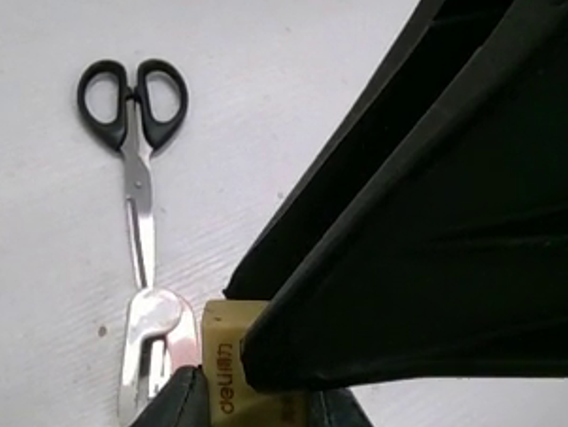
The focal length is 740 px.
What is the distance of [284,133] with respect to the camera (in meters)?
0.46

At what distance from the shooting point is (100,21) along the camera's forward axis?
0.48 metres

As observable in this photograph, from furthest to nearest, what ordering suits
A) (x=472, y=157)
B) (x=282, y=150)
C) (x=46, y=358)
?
(x=282, y=150)
(x=46, y=358)
(x=472, y=157)

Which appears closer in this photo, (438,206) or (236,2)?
(438,206)

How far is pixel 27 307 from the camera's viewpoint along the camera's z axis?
1.221 feet

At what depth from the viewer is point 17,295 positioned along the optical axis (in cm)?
37.4

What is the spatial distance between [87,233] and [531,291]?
1.046ft

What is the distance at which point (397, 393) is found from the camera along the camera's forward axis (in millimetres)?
377

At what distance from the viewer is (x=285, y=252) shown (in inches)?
5.65

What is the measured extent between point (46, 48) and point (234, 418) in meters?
0.38

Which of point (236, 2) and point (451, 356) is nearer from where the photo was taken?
point (451, 356)

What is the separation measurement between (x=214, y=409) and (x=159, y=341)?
0.725ft

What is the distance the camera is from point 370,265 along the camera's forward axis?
11.4 cm

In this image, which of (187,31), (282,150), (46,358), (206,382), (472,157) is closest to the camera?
(472,157)

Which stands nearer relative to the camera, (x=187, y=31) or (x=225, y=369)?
(x=225, y=369)

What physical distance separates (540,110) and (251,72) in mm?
384

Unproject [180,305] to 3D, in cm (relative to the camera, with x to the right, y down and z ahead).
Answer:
(-5.0, 4.5, 35.7)

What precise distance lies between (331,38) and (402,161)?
0.41 m

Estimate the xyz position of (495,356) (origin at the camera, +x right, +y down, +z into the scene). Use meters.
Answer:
(0.034, 0.023, 0.118)

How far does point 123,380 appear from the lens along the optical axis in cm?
33.4

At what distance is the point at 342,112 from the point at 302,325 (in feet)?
1.19

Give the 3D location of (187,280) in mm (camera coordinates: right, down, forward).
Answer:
(-51, 36, 393)

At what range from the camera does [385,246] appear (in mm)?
113
